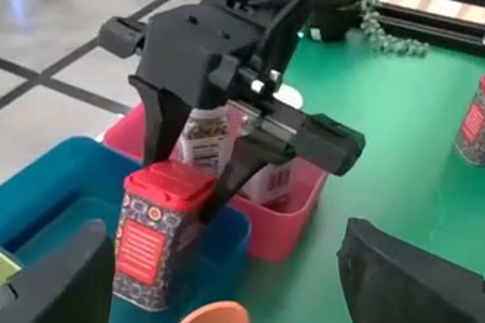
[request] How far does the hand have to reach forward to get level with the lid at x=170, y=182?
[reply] 19.0 cm or so.
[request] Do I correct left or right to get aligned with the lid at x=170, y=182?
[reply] left
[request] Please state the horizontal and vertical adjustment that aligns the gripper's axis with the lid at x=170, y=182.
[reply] The gripper should go 1.8 cm to the left and 6.3 cm down.
